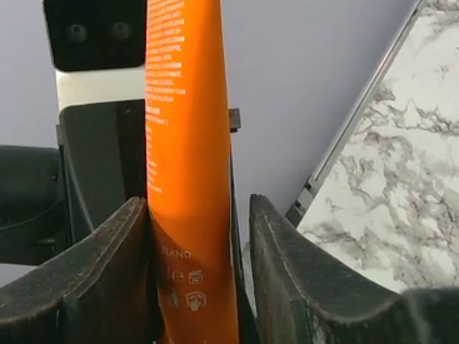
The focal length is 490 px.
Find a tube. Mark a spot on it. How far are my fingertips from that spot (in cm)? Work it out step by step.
Where the fingertips would meet: at (198, 209), depth ≈ 14.9 cm
Tube: at (186, 90), depth ≈ 12.1 cm
Ahead = object depth - fingertip depth = 12.1 - 14.9 = -2.8 cm
Right of the fingertips ≈ -0.2 cm
Down from the fingertips ≈ -3.3 cm
Distance = √(ahead² + right² + down²) = √((-2.8)² + (-0.2)² + (-3.3)²) = 4.3 cm
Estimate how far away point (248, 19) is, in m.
0.611
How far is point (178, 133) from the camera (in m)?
0.124
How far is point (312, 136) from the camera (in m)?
0.690
